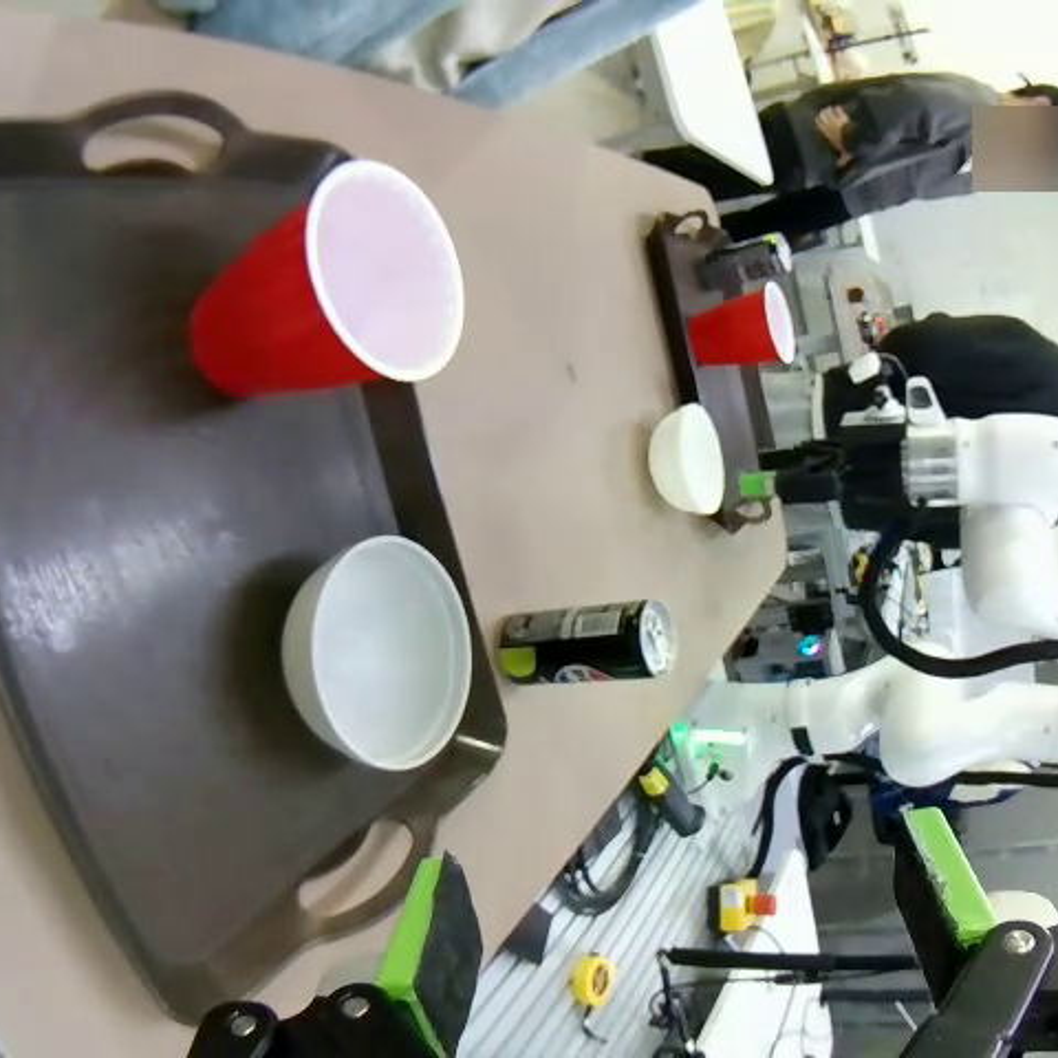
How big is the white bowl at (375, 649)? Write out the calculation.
True size ≈ 11.4 cm
Edge pixels: (376, 538), (376, 765)
Size in pixels = 765 - 538 = 227 px
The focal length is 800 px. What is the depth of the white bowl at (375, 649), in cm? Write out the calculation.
Depth = focal length * true size / size in pixels = 800 * 11.4 / 227 = 40.2 cm
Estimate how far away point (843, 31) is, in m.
3.578
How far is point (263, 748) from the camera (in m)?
0.372
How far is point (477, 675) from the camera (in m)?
0.479
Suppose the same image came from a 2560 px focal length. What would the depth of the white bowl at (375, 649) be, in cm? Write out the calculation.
Depth = focal length * true size / size in pixels = 2560 * 11.4 / 227 = 128.6 cm
